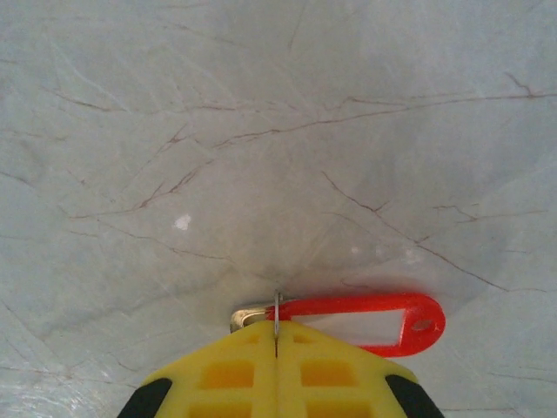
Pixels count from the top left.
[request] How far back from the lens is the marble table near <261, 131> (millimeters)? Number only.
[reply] 75
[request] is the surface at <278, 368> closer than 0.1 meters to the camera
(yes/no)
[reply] Yes.
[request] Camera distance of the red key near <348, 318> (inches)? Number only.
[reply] 3.8
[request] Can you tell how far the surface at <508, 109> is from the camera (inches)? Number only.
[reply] 2.8
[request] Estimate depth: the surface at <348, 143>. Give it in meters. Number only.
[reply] 0.076
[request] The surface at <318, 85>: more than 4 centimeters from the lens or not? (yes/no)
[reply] Yes.
